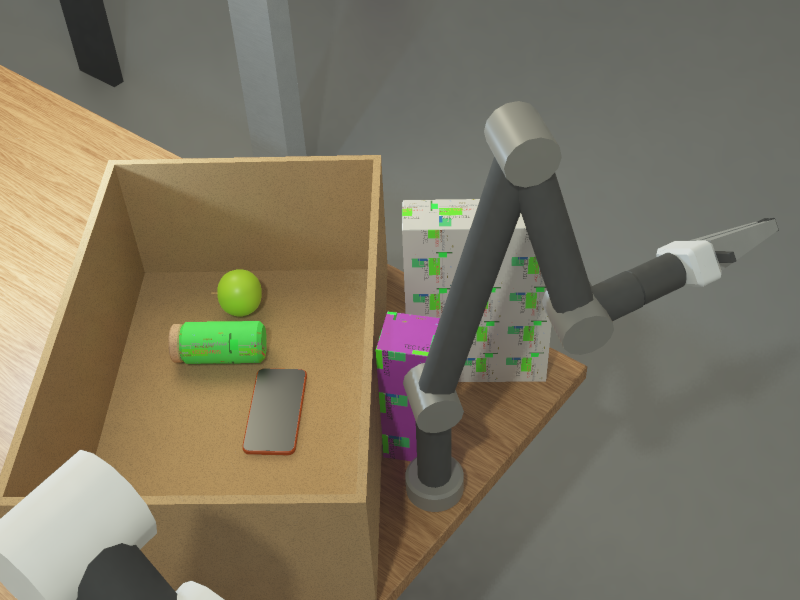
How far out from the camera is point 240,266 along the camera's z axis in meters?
1.671

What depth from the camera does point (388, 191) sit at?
279.7 centimetres

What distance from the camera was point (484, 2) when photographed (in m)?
3.485

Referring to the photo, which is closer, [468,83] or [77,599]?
[77,599]

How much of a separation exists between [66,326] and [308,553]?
43.2 centimetres

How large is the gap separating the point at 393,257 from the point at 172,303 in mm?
1043

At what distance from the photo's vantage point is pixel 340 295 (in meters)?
1.631

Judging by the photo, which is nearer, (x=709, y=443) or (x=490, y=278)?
(x=490, y=278)

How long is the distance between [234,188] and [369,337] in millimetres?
416

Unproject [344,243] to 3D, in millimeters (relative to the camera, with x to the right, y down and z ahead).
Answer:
(-86, -88, 1633)

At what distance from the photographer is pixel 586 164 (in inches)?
112.21

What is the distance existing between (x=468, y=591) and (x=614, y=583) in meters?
0.272

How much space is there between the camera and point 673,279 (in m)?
1.126

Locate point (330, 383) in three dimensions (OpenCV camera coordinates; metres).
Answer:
(-0.100, 0.120, 1.504)

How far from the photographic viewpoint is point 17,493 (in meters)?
1.161

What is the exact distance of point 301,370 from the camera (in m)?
1.513

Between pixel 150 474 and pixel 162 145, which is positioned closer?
pixel 150 474
